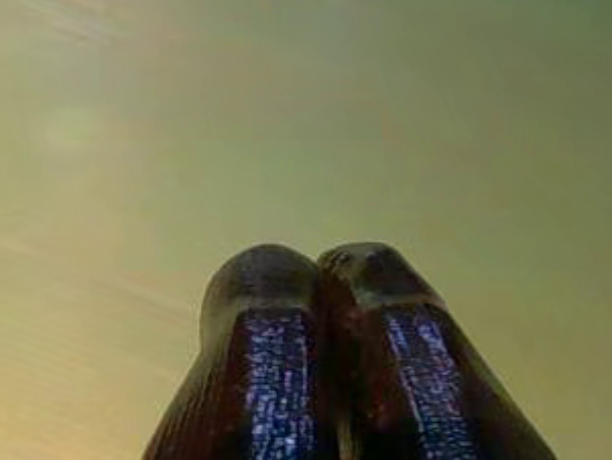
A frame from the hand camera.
what depth is the surface at (x=541, y=237) at
In centimeters, please.
27.7 centimetres.

Compute the depth of the surface at (x=308, y=320) in camera coordinates. In centimeters, please.
7.6 centimetres.

Say which is more distant from the camera: the surface at (x=381, y=68) or the surface at (x=401, y=428).
The surface at (x=381, y=68).

